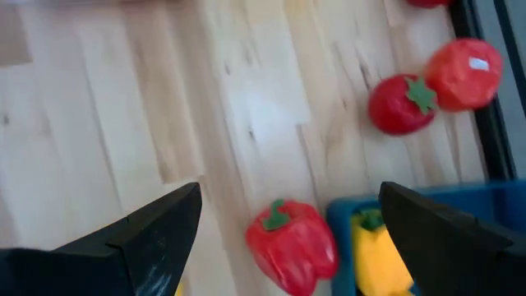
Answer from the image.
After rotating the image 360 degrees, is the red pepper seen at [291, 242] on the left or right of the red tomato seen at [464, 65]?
left

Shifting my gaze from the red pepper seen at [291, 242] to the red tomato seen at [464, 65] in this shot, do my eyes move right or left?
right

